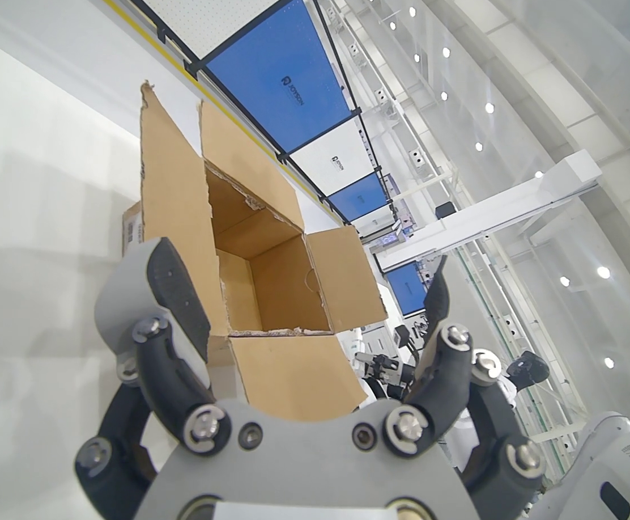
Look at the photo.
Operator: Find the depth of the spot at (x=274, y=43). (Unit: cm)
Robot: 204.0
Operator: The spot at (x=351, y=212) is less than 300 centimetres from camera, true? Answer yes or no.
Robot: no
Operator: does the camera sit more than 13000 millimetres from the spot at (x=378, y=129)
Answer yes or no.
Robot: no
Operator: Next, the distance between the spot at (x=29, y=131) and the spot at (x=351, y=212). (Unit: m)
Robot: 4.733
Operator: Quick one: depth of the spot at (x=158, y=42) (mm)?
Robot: 1792
